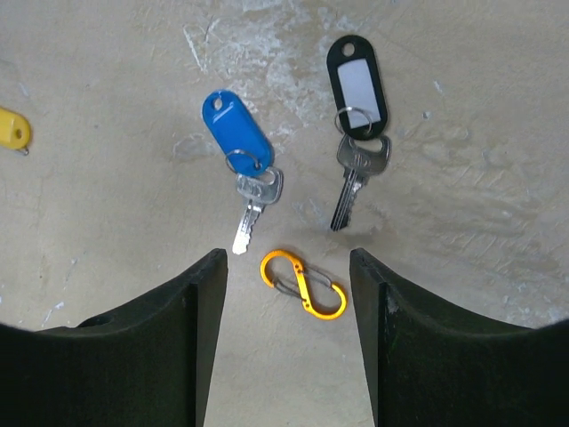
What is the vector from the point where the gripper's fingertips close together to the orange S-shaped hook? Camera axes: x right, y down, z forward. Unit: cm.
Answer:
[0.8, 1.9, 3.8]
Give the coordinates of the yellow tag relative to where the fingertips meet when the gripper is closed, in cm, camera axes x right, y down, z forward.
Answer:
[-17.1, -7.0, 6.3]
